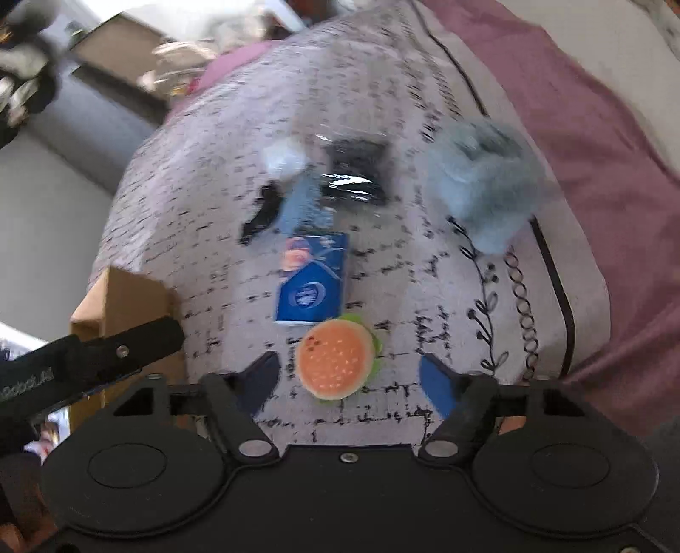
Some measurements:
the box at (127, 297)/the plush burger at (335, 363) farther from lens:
The box.
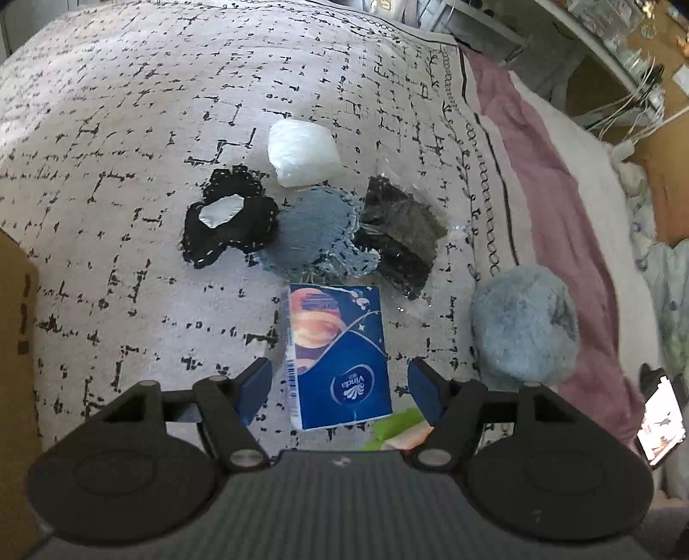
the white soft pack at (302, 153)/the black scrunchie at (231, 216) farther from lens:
The white soft pack.
